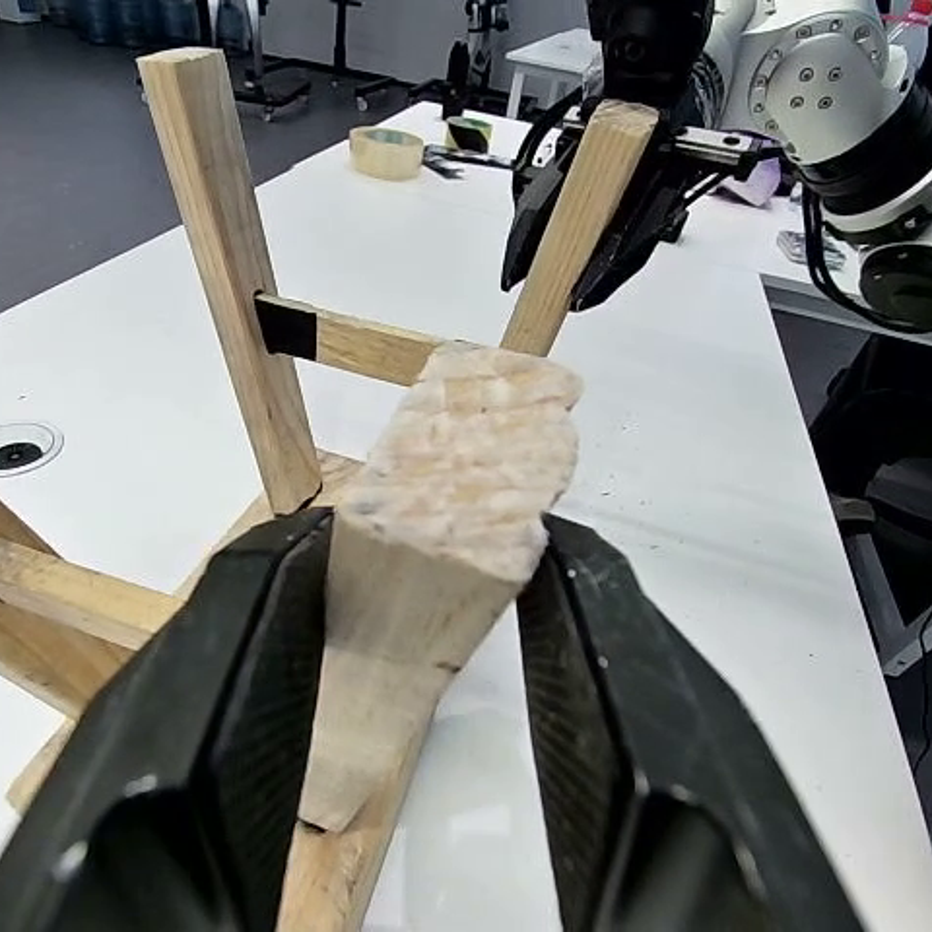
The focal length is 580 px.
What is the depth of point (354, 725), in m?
0.118
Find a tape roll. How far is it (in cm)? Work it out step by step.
Position in the image: (385, 148)
Opposite edges: (350, 154), (424, 154)
Size in pixels = 424 - 350 = 74 px
True size ≈ 11.7 cm
Depth = focal length * true size / size in pixels = 580 * 11.7 / 74 = 91.7 cm
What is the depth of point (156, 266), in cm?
61.9
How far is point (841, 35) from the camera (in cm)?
25.9
